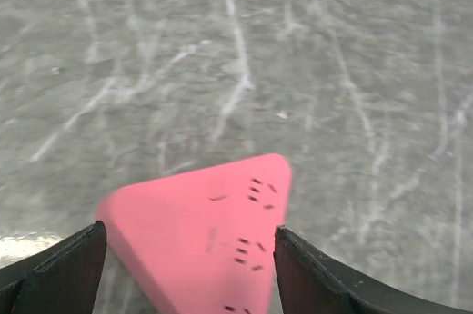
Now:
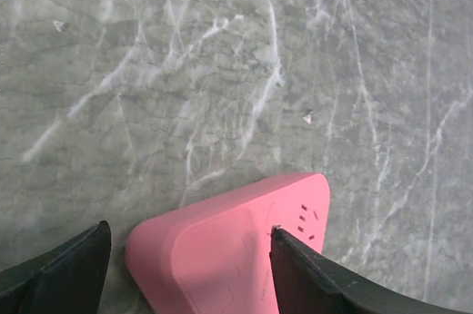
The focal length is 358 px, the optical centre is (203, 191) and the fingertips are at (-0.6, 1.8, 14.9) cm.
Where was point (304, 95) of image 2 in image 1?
[276, 95]
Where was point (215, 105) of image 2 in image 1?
[184, 111]
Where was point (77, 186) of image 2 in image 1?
[70, 176]
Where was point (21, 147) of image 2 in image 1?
[30, 151]
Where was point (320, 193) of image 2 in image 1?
[277, 170]
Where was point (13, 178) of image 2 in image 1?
[24, 172]
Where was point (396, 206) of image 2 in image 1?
[402, 189]
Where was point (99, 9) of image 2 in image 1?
[85, 55]
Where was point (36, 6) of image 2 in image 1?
[40, 61]
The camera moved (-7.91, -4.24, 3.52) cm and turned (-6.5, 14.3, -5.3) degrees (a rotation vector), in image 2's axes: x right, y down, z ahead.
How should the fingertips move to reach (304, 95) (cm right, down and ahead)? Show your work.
Same point in image 1: (276, 95)
Lens distortion: small
With the camera's turn undone = (276, 95) rotated by (6.5, -14.3, 5.3) degrees = (197, 56)
Disparity in x = 197 − 304 = -107 px
Pixels from centre = 197 − 203 = -6 px
Depth = (focal length × move right − pixels from centre × move ahead) ÷ disparity = (358 × (-7.91) − (-6) × 3.52) ÷ (-107) = (-2831.78 − (-21.12)) ÷ (-107) = -2810.66 ÷ (-107) = 26.3 cm
Right of the camera = (x − centre x) × depth ÷ focal length = (304 − 203) × 26.3 ÷ 358 = 7.4 cm
Down from the camera = (y − centre y) × depth ÷ focal length = (95 − 191) × 26.3 ÷ 358 = -7.1 cm
Offset = (right, down, depth) − fingertips = (7.4, -7.1, 26.3) − (-0.6, 1.8, 14.9) = (8.0, -8.9, 11.4) cm
Would closing now pinch that exact spot? no
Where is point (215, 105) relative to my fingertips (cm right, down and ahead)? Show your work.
Same point in image 1: (184, 111)
Lens distortion: small
With the camera's turn undone = (184, 111) rotated by (6.5, -14.3, 5.3) degrees = (99, 56)
Disparity in x = 99 − 215 = -116 px
Pixels from centre = 99 − 203 = -104 px
Depth = (focal length × move right − pixels from centre × move ahead) ÷ disparity = (358 × (-7.91) − (-104) × 3.52) ÷ (-116) = (-2831.78 − (-366.08)) ÷ (-116) = -2465.7 ÷ (-116) = 21.3 cm
Right of the camera = (x − centre x) × depth ÷ focal length = (215 − 203) × 21.3 ÷ 358 = 0.7 cm
Down from the camera = (y − centre y) × depth ÷ focal length = (105 − 191) × 21.3 ÷ 358 = -5.1 cm
Offset = (right, down, depth) − fingertips = (0.7, -5.1, 21.3) − (-0.6, 1.8, 14.9) = (1.3, -6.9, 6.4) cm
Would closing now pinch that exact spot? no
